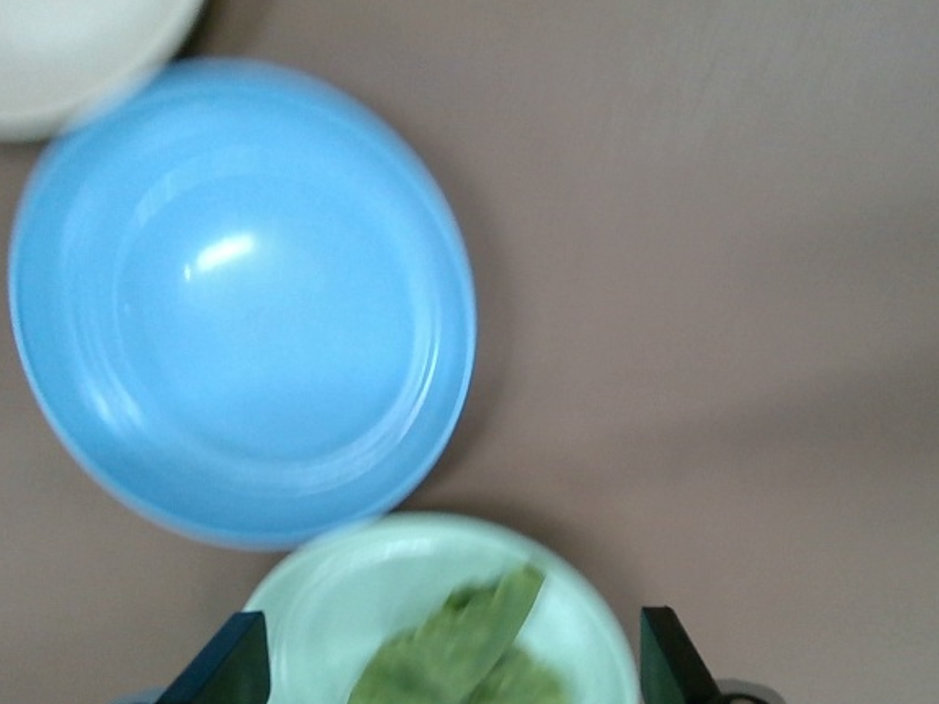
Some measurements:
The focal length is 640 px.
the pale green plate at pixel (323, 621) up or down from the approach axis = down
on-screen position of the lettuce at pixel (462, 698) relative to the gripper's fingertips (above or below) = below
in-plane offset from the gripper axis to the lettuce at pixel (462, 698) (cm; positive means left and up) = 0.5, -10.6
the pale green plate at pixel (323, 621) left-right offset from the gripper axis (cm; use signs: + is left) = 7.3
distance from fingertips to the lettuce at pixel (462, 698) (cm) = 16.8
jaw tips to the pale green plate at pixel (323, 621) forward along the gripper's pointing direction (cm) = 13.6
